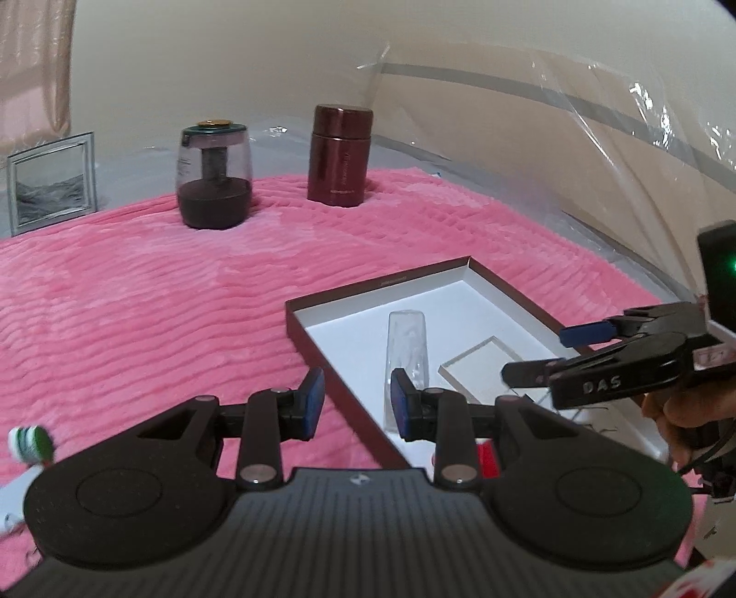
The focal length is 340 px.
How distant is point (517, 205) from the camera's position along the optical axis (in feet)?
2.66

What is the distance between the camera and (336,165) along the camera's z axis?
59.2cm

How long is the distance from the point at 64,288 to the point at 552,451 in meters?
0.48

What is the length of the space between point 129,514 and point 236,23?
4.546ft

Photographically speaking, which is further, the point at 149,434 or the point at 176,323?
the point at 176,323

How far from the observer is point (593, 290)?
476 mm

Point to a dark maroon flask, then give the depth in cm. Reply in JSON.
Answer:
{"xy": [341, 157], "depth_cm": 58.6}

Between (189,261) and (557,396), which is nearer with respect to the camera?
(557,396)

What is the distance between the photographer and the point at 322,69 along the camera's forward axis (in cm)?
118.9

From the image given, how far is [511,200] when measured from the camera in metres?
0.83

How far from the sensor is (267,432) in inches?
3.08

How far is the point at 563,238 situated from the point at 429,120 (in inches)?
30.38

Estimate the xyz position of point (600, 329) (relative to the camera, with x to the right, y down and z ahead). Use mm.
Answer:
(207, 32, 240)

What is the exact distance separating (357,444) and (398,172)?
758mm

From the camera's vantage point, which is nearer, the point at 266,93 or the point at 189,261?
the point at 189,261

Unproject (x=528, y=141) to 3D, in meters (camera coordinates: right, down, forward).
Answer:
(0.516, -0.455, 0.878)

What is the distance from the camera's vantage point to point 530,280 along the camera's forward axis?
1.546 ft

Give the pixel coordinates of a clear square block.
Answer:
(479, 364)

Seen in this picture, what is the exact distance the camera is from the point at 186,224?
489 mm
